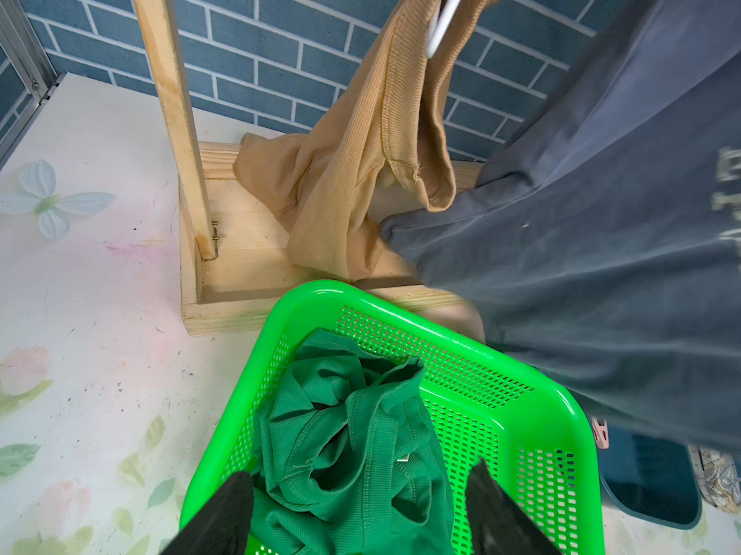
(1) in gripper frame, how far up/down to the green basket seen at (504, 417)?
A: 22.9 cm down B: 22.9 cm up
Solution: A
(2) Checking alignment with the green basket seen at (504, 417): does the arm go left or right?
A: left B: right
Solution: B
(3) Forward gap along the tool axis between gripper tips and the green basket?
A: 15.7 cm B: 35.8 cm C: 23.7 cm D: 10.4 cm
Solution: C
